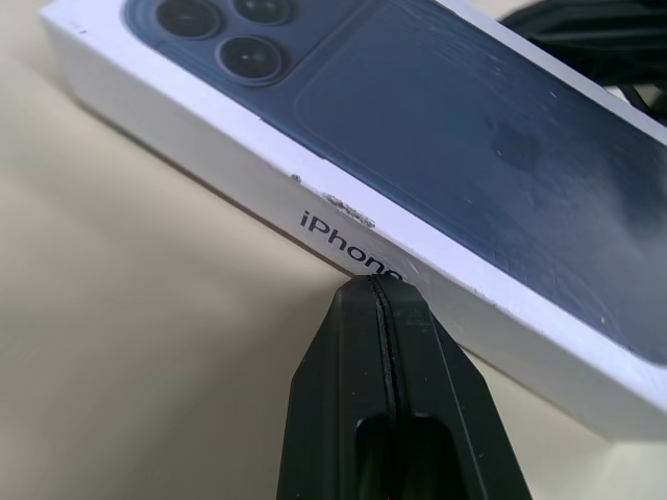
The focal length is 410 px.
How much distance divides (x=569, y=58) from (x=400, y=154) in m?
0.09

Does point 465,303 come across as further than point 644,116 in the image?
No

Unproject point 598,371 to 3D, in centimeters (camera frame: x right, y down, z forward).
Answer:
(5.4, 2.4, 8.3)

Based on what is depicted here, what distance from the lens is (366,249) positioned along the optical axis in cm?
8.9

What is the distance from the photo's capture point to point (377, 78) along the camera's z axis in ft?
0.33

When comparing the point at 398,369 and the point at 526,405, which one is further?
the point at 526,405

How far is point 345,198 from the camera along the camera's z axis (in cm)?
8.4

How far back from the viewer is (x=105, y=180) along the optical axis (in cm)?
10.0

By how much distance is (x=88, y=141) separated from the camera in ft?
0.34

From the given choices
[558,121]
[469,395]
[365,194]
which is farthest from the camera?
[558,121]

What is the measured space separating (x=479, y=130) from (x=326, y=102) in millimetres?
40

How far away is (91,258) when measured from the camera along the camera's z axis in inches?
3.56

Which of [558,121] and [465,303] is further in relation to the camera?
[558,121]

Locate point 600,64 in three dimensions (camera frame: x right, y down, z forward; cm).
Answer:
(9.0, -6.4, 13.6)

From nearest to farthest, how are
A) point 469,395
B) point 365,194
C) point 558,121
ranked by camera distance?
1. point 469,395
2. point 365,194
3. point 558,121

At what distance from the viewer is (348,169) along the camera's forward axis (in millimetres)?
87

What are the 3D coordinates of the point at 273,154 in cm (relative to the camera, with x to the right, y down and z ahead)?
(-1.2, -2.0, 8.3)

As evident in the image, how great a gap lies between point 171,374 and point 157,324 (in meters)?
0.01

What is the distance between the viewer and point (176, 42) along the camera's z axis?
0.09 m

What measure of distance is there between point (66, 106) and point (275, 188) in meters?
0.07

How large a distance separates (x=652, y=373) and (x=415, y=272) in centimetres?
5.4

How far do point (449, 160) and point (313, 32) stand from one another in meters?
0.05

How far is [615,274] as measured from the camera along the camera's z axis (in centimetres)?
9.5
